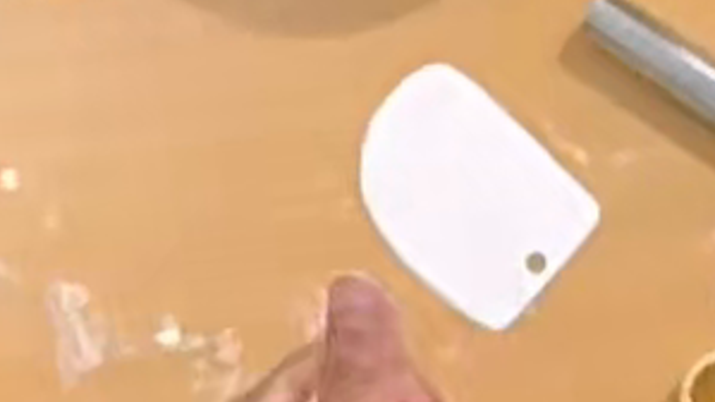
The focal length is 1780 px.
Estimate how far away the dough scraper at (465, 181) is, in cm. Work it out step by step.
Edges: (373, 111), (553, 280)
Physical size ≈ 11.2 cm
Apparent size = √((553 - 373)² + (280 - 111)²) = 247 px
Distance = focal length × physical size / apparent size = 1780 × 11.2 / 247 = 80.7 cm
